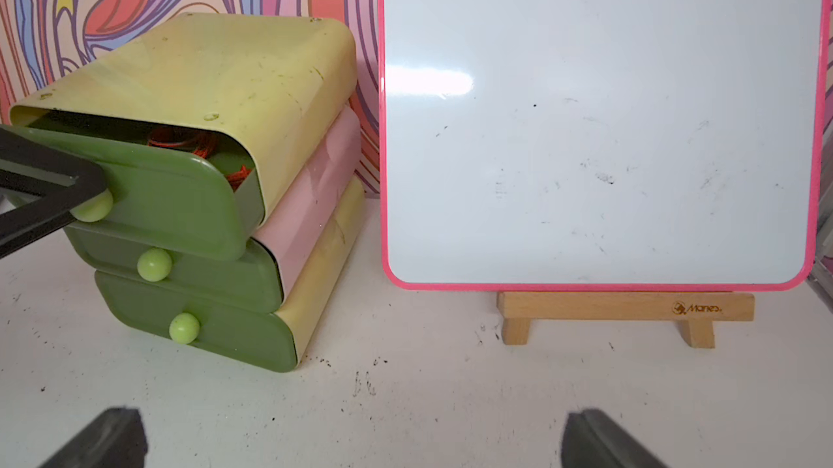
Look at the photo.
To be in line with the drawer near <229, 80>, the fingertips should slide 0.093m to the left.
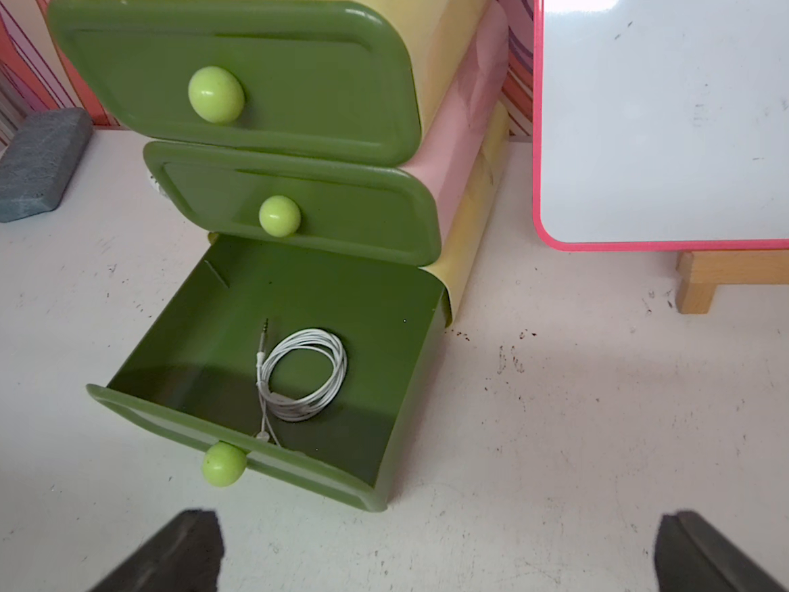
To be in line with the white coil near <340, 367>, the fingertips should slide 0.078m to the left.
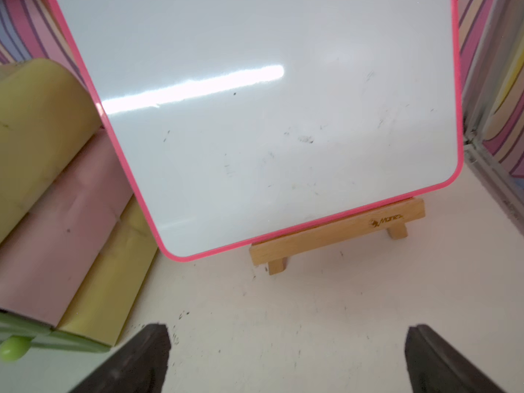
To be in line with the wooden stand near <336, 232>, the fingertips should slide 0.048m to the right.
